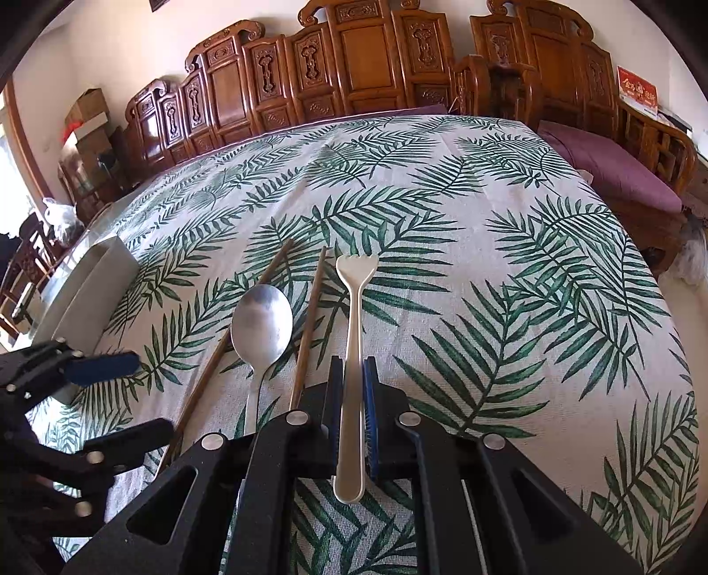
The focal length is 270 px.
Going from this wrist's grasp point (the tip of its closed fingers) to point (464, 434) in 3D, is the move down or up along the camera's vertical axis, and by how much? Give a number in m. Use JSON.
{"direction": "down", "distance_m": 0.025}

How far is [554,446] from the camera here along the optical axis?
0.087 m

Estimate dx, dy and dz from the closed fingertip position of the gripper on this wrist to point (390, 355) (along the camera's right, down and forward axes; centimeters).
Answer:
(1.9, -0.7, 1.0)

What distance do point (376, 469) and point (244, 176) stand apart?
410 mm

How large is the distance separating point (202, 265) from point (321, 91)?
3.605 feet

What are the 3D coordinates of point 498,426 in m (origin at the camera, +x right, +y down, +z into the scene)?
(0.067, 0.059, 0.103)

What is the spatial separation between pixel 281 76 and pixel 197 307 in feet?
4.082

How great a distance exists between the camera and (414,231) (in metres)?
0.199

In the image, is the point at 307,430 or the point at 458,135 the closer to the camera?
the point at 307,430

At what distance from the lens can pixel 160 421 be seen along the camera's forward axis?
0.100 meters

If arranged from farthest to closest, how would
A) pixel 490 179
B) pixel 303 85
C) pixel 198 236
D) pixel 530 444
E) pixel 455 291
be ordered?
pixel 303 85
pixel 198 236
pixel 490 179
pixel 455 291
pixel 530 444

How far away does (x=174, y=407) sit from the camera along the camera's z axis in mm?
138

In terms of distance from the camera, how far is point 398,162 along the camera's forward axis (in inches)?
11.36

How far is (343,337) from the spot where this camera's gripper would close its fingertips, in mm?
28

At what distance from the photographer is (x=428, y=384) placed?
4.90 inches

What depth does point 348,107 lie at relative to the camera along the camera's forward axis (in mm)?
944

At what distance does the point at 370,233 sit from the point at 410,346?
0.331 ft

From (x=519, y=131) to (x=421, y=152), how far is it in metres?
0.229

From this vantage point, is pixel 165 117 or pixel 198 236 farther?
pixel 165 117

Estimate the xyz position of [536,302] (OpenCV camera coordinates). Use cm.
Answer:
(11.2, 0.2, 13.9)

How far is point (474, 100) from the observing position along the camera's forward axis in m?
0.457

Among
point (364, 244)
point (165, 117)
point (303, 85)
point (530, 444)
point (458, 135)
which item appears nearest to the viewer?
point (530, 444)

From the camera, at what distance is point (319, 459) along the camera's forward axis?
6.7cm

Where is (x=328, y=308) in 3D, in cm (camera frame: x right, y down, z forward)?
(-1.5, 0.6, 16.7)

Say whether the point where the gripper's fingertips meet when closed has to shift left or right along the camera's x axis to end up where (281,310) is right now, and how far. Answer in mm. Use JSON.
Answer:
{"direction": "left", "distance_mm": 42}

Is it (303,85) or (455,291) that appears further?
(303,85)

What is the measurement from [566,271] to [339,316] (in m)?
0.161
